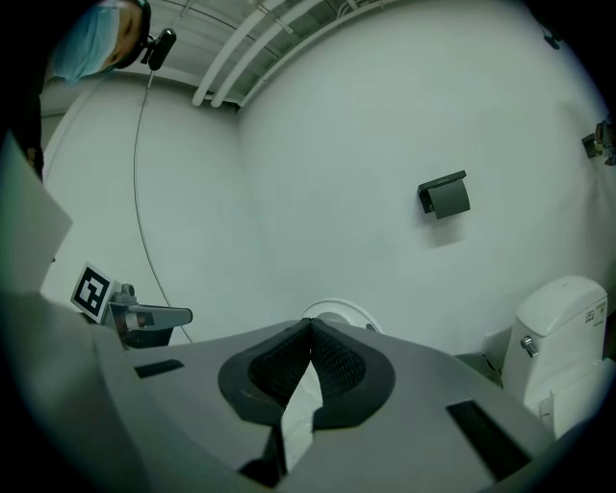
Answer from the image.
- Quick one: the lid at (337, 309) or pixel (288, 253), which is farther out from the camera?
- Pixel (288, 253)
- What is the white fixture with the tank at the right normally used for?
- As a toilet.
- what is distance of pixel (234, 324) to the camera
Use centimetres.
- 78.1 cm
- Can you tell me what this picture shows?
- It is a wide-angle view from a gripper in a white-walled restroom, with a toilet tank at the right, a dark holder on the wall, and a person in a blue face mask at the upper left.
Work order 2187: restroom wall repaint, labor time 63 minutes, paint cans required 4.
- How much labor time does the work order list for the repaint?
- The work order lists 63 minutes of labor time.
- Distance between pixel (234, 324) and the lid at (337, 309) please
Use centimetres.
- 71.5 cm
